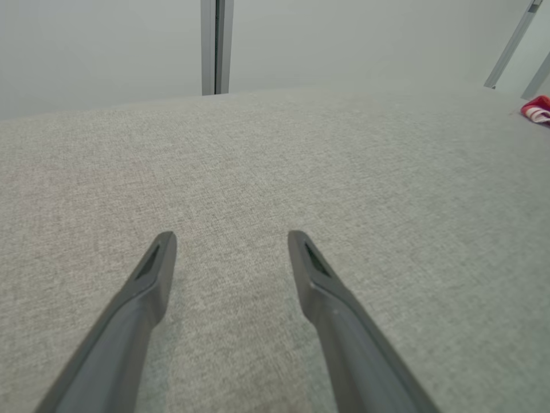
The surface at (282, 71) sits 0.629 m from the camera.
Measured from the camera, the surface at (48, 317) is 0.092 m away.
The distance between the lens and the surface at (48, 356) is 0.084 m.
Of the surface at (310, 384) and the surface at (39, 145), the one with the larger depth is the surface at (39, 145).
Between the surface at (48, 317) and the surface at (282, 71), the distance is 0.644 m.
